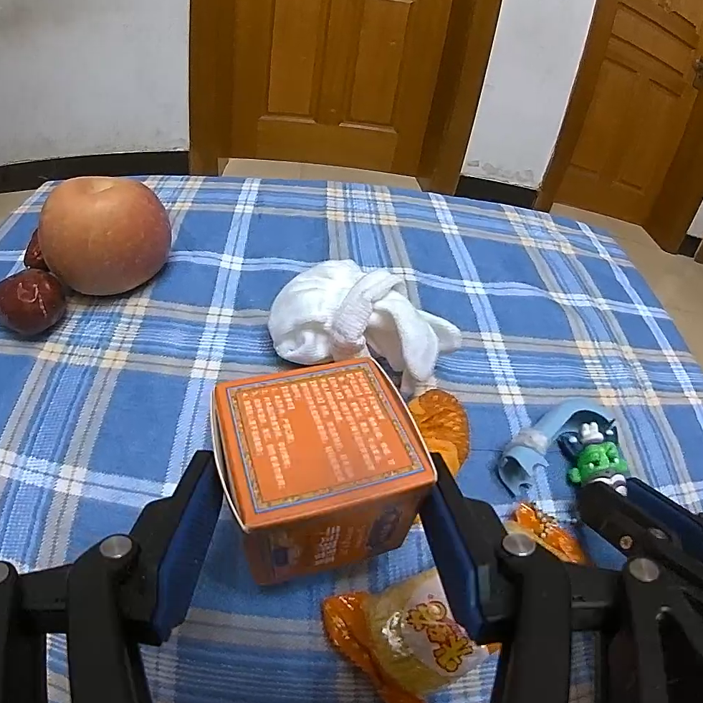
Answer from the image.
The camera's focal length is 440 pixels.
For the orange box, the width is 0.049 m.
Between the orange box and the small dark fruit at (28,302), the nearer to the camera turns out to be the orange box.
